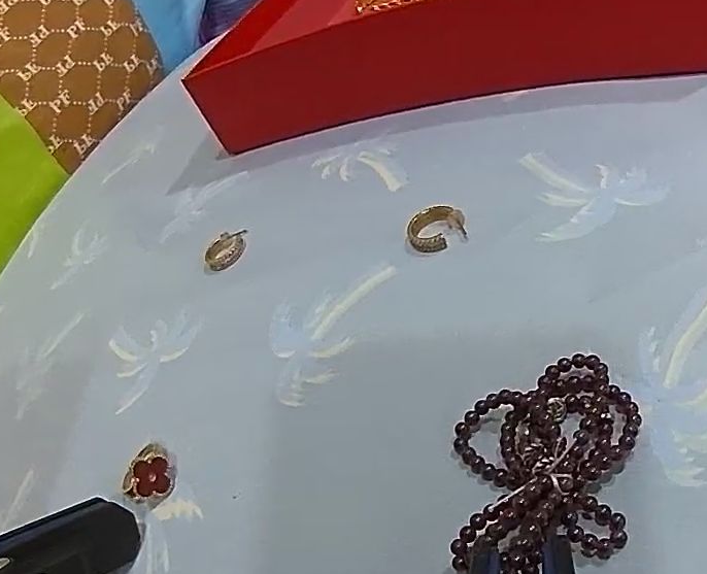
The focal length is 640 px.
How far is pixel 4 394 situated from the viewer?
0.913ft

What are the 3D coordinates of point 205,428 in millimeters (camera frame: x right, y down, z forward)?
(-48, 42, 195)

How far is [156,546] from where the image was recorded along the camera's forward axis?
172 mm

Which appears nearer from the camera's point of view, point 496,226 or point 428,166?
point 496,226

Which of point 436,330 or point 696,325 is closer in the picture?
point 696,325

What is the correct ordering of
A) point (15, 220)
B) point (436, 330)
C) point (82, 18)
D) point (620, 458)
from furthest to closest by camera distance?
1. point (82, 18)
2. point (15, 220)
3. point (436, 330)
4. point (620, 458)

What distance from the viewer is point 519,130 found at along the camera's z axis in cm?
23.0

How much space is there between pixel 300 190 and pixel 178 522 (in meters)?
0.142

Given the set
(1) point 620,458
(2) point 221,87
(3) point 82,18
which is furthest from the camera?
(3) point 82,18

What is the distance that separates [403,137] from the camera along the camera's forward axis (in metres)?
0.259

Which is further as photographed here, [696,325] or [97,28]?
[97,28]

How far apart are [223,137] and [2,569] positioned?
230 millimetres

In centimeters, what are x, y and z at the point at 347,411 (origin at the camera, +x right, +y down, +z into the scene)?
(-0.2, 3.4, 17.3)

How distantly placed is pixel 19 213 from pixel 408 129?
12.14 inches

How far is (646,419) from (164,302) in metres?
0.191

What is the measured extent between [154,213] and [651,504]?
27.4 centimetres

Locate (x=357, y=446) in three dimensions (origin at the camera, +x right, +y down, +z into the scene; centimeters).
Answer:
(0.0, 4.1, 16.4)

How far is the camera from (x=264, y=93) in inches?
11.31

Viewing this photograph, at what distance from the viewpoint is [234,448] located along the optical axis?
183 millimetres

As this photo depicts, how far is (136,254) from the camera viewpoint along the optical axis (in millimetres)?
298

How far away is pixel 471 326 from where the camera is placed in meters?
0.174

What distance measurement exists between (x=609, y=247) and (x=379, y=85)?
13.8 cm

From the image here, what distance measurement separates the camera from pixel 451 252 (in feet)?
0.649
